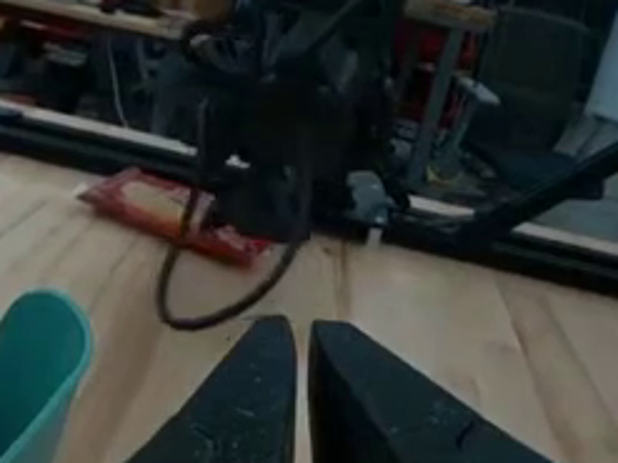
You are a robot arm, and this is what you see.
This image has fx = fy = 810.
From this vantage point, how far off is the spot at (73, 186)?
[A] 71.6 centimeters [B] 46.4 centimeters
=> A
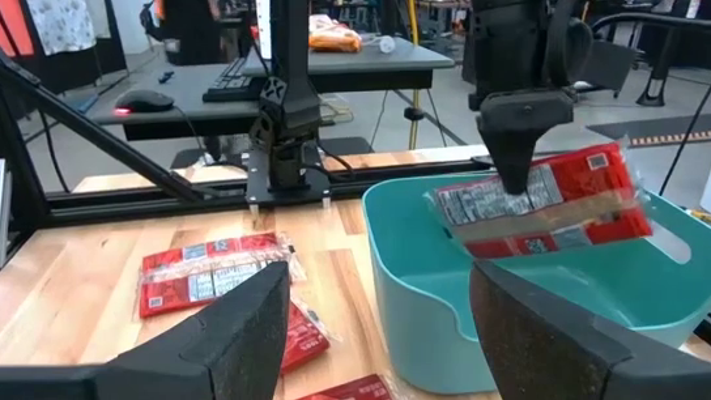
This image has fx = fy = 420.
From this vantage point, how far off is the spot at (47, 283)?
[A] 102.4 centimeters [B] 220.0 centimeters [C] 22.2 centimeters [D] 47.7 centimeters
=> D
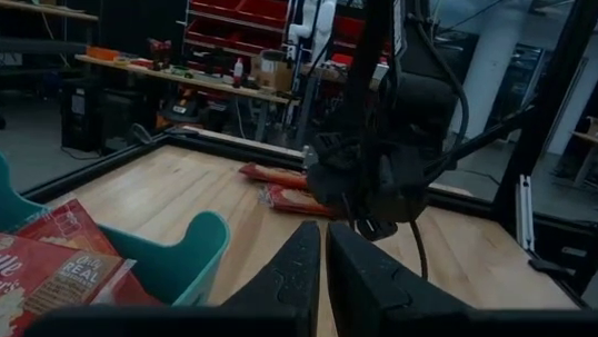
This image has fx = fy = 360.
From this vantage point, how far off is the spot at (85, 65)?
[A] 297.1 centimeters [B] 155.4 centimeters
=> A
